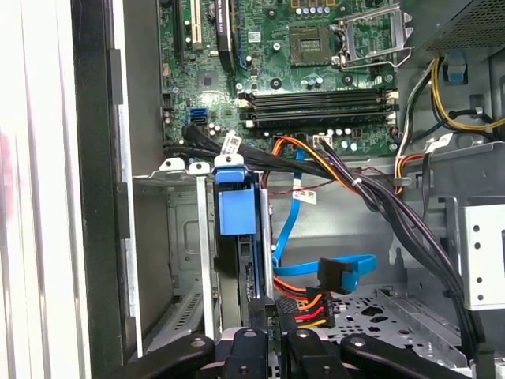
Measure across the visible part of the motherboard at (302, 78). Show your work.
Actual span ≈ 24.5 cm
Edges: (162, 78), (394, 78)
Apparent span = 394 - 162 = 232 px
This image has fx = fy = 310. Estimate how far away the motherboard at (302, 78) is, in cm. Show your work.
Distance = focal length * actual span / apparent span = 310 * 24.5 / 232 = 32.7 cm
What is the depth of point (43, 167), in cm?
35.0
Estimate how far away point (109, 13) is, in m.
0.177
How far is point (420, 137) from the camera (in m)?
0.334
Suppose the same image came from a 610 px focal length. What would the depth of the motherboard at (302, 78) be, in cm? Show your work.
Distance = focal length * actual span / apparent span = 610 * 24.5 / 232 = 64.4 cm
